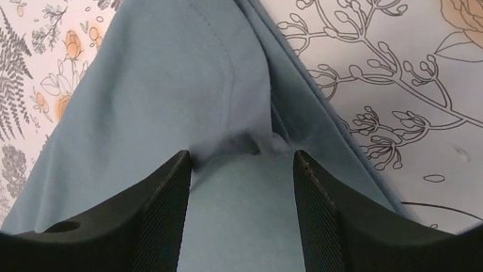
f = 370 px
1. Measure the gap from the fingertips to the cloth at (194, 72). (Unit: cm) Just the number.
5.4
